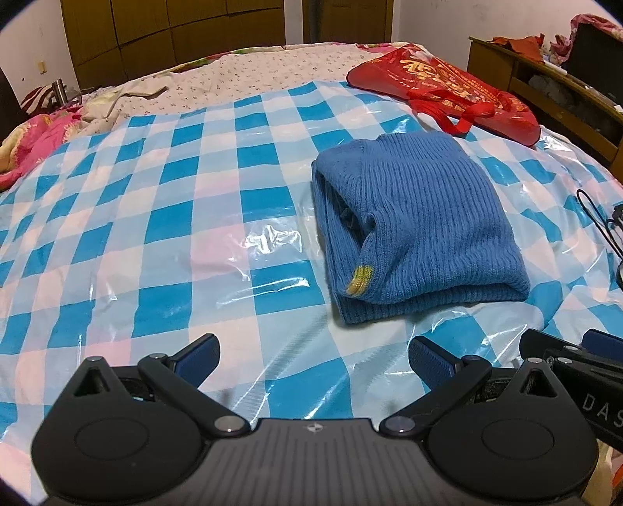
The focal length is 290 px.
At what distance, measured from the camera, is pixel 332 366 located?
0.189 metres

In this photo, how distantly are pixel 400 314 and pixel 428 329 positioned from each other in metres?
0.024

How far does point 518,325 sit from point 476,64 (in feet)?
5.285

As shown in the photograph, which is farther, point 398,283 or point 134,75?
point 134,75

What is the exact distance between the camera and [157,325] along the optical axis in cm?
21.4

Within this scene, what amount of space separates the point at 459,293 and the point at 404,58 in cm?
64.6

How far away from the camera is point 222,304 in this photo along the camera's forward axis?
0.230 metres

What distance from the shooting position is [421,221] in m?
0.231

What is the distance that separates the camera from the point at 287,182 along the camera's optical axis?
0.332 meters

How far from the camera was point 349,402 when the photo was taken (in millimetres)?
175

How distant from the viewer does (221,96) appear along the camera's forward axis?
573 millimetres

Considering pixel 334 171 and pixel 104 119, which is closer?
pixel 334 171

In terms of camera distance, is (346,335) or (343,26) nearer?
(346,335)

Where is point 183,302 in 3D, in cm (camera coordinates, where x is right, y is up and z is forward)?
(-11.3, -2.7, 23.1)

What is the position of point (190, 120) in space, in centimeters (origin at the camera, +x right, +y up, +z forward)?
(-22.8, 27.6, 44.5)

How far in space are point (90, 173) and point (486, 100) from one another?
0.871 m

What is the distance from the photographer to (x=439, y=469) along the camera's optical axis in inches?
1.70

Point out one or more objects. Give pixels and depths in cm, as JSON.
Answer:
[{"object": "blue ribbed knit sweater", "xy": [419, 230], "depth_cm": 22.8}, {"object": "blue-and-white checked plastic sheet", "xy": [155, 217], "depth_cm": 29.2}, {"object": "red shopping bag", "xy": [444, 91], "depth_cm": 45.5}]
